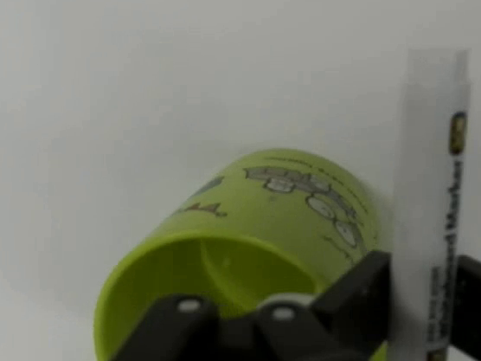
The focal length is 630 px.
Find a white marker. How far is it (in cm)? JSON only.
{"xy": [438, 84], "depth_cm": 12.9}
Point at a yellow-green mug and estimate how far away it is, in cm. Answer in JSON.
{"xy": [268, 234], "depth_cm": 18.2}
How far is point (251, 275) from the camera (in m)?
0.275
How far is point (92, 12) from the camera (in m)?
0.261
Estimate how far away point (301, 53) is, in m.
0.252
